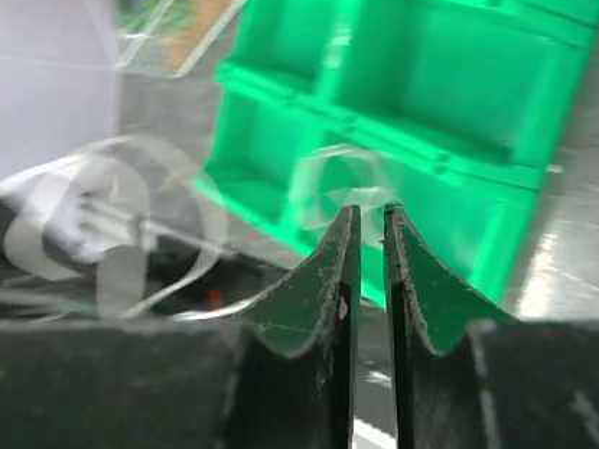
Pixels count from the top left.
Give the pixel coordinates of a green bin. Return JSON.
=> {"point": [468, 65]}
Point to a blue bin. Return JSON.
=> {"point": null}
